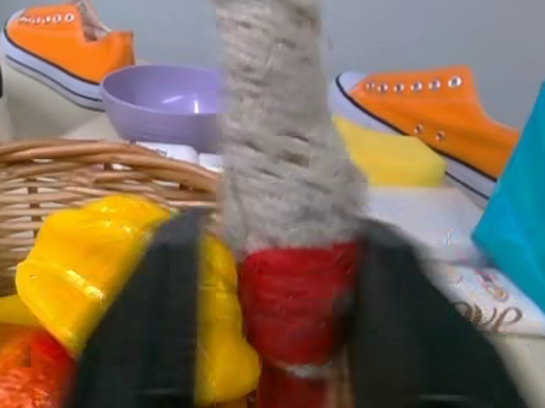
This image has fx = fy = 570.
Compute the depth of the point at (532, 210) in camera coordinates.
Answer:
The distance from the camera to the point at (532, 210) is 34.5 cm.
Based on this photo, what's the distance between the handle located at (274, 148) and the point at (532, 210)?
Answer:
The distance from the handle located at (274, 148) to the point at (532, 210) is 30.6 cm.
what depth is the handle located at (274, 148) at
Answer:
The handle located at (274, 148) sits 7.7 cm from the camera.
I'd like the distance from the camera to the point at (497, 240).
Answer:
In this image, the depth of the point at (497, 240) is roughly 34.5 cm.
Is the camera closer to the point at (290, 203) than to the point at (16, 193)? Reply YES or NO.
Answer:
YES.
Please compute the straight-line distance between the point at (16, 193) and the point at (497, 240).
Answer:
The direct distance between the point at (16, 193) and the point at (497, 240) works out to 26.5 cm.
